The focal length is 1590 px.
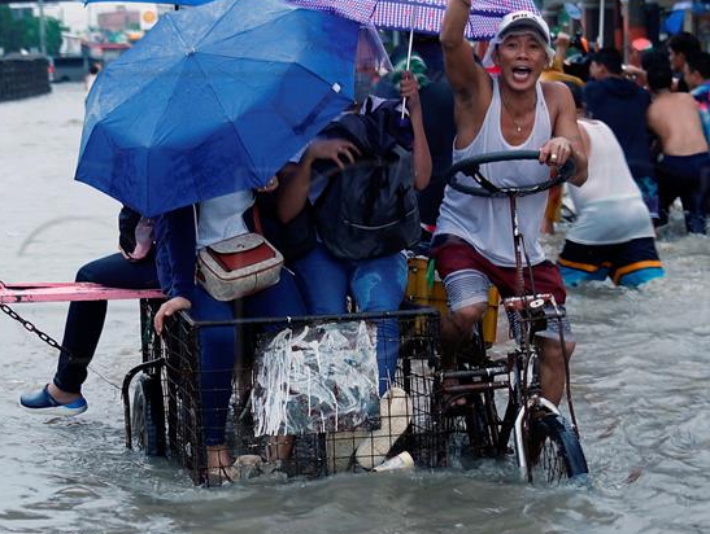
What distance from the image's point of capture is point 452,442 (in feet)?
20.6

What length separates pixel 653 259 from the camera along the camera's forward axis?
983 cm

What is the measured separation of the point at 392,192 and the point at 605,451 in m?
1.61

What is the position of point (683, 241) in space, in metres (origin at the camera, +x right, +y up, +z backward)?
(2.67, 0.21, -12.96)

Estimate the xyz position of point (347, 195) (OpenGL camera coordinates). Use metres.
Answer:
(-0.03, 0.26, -5.71)

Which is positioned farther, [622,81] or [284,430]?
[622,81]

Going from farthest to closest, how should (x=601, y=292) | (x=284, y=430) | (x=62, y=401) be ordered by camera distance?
(x=601, y=292) → (x=62, y=401) → (x=284, y=430)

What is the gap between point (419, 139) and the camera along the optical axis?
5753 mm

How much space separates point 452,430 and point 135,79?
1.75m

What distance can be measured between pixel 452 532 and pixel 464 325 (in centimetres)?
80

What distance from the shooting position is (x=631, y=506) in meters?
5.75

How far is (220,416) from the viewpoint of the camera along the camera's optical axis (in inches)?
224

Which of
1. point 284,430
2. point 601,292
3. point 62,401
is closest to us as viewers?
point 284,430

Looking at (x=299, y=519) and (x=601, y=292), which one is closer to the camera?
(x=299, y=519)

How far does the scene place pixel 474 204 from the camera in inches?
235

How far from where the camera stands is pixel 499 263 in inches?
233

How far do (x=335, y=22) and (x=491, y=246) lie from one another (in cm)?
101

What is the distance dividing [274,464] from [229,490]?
189 mm

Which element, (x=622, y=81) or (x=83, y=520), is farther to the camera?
(x=622, y=81)

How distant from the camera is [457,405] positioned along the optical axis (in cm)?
596

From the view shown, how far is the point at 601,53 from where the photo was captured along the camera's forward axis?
1251 centimetres

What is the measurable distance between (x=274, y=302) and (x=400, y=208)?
0.58m

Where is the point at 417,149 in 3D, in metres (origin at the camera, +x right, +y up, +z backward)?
(0.23, 0.42, -5.75)
